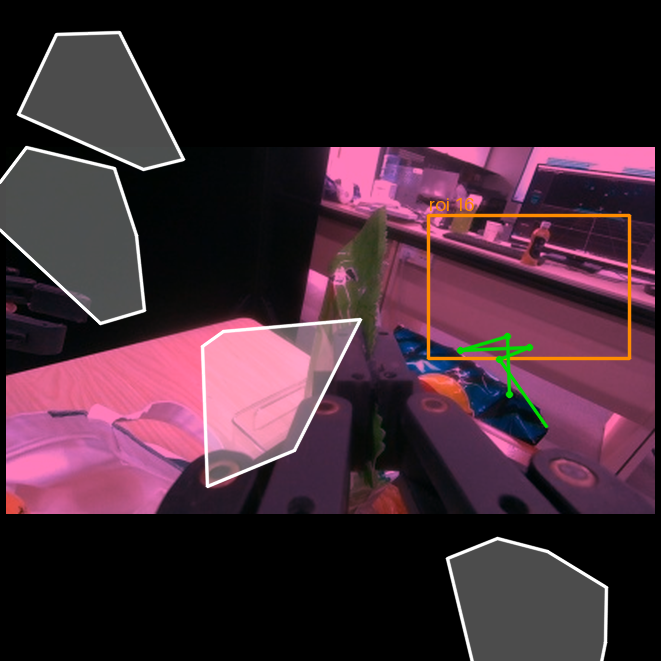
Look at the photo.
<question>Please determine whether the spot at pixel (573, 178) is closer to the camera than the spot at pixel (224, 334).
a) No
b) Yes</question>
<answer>a</answer>
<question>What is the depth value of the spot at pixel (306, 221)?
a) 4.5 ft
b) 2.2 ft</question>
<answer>a</answer>
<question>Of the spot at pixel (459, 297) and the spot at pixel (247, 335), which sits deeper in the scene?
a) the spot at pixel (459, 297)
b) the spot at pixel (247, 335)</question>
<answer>a</answer>
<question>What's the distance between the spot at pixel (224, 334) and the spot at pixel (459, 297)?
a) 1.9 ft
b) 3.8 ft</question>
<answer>b</answer>
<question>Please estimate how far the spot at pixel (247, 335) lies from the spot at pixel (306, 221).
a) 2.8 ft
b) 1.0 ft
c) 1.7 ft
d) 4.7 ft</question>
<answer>a</answer>
